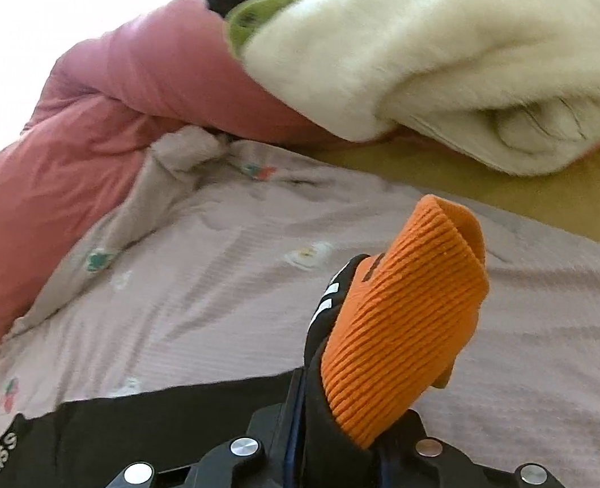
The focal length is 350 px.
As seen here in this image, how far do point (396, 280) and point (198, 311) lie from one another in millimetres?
230

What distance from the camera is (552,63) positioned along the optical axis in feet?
0.47

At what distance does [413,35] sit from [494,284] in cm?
14.8

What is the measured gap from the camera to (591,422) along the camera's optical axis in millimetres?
93

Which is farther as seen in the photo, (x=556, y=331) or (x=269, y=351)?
(x=269, y=351)

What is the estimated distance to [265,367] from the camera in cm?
20.4

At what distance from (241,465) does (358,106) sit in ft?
0.64

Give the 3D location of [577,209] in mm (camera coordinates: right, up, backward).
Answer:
(208, 35, -203)

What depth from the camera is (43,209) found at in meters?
0.41

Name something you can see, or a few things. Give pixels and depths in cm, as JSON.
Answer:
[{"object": "orange ribbed cuff", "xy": [407, 319], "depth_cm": 7.0}, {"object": "red-pink duvet", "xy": [72, 149], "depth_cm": 42.7}, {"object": "rolled cream fleece blanket", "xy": [480, 53], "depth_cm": 16.0}]

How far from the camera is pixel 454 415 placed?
0.432 ft

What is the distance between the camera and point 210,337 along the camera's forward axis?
24.5 cm

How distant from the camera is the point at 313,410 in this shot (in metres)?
0.07

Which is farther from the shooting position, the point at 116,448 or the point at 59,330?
the point at 59,330

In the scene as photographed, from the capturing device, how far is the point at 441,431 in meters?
0.13

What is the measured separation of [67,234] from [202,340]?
0.34 metres

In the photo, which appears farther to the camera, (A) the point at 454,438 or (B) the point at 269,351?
(B) the point at 269,351

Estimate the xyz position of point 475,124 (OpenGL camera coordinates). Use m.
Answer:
(0.138, 0.101, -0.244)
